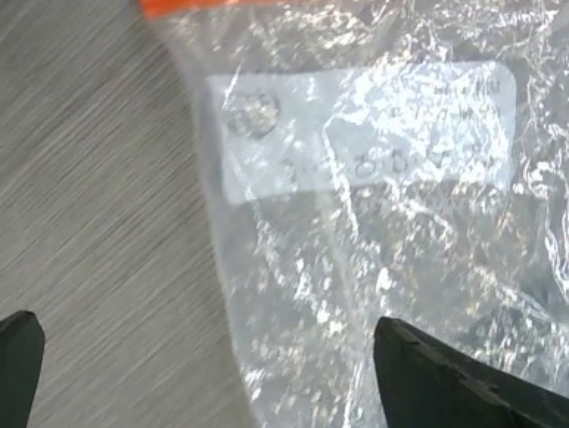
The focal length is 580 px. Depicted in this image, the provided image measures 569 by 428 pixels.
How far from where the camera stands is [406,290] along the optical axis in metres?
0.299

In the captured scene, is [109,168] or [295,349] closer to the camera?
[109,168]

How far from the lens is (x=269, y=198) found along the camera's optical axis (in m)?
0.249

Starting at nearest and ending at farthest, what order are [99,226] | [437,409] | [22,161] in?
[437,409], [22,161], [99,226]

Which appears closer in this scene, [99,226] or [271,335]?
[99,226]

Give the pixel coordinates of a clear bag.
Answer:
[413,238]

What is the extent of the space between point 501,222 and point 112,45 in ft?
0.667

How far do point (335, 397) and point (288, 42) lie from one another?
0.193m

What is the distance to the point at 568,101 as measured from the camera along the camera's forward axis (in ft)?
0.912

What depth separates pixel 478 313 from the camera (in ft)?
1.061

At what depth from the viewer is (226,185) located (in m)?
0.240

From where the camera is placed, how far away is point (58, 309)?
23.9 centimetres

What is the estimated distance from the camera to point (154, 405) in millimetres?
280

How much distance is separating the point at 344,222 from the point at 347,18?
87 millimetres

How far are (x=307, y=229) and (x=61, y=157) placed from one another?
0.110m

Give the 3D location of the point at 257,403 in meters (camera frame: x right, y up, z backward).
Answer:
(-0.014, -0.101, -0.302)

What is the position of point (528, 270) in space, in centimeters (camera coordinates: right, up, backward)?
(12.9, -3.1, -32.0)

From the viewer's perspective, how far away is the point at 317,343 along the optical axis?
0.971 ft
